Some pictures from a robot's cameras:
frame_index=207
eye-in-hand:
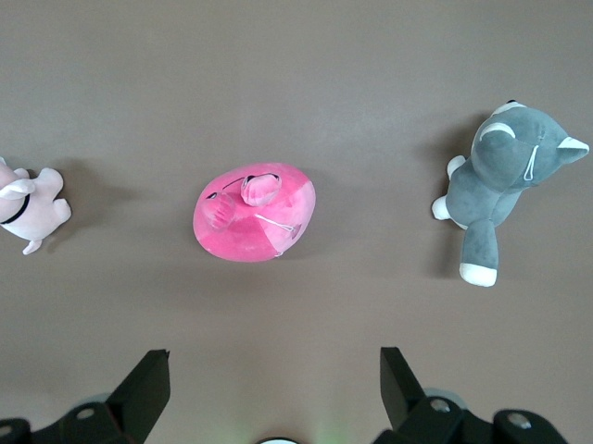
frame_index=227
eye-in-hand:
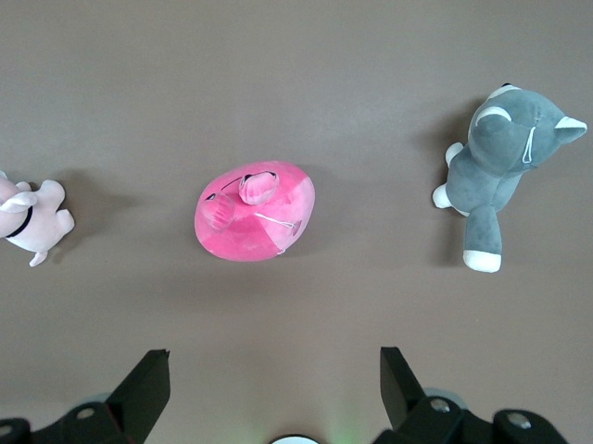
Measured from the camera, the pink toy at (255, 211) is 18.6 inches away.
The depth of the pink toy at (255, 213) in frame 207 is 18.6 inches.
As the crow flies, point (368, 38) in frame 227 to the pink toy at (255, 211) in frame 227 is 13.7 inches.
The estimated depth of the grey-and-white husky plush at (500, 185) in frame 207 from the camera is 19.6 inches.
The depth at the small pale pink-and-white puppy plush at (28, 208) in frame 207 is 21.4 inches.
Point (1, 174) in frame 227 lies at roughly 20.3 inches from the camera.
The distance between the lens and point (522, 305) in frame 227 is 25.5 inches.
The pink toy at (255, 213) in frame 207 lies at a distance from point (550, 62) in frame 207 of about 21.3 inches.
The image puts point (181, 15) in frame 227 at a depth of 22.6 inches.
